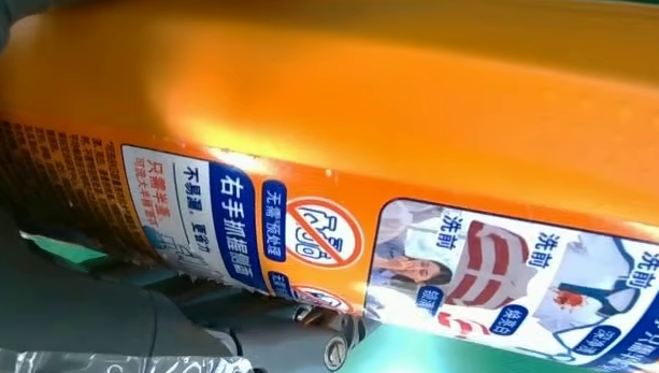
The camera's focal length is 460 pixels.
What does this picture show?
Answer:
It shows a close-up of an orange bottle with a blue and white Chinese label, next to dark parts of a robot gripper.
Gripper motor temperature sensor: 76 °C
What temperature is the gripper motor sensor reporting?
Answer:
The gripper motor sensor is reporting 76 °C.
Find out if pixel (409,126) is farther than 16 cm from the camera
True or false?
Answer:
False
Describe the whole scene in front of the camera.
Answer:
A large, shiny orange container lies tilted across the view, with Chinese text and small pictures printed on its label. Dark gripper parts are visible at the lower left, and a green surface shows beneath. A piece of clear, crinkled plastic is at the bottom left edge.
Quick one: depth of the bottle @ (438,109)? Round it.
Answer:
8 cm
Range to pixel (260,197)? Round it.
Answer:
9 cm
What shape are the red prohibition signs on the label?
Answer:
They are round, like circles.
